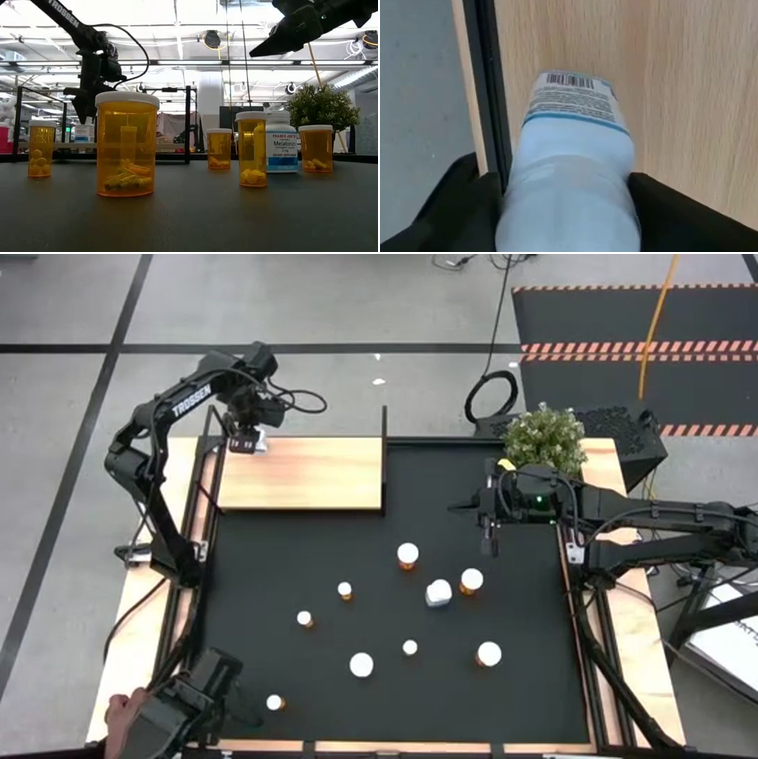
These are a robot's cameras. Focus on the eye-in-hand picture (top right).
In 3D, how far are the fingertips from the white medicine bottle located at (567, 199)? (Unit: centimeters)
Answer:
2.4 centimeters, roughly.
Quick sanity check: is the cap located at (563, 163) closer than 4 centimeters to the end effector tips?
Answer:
Yes.
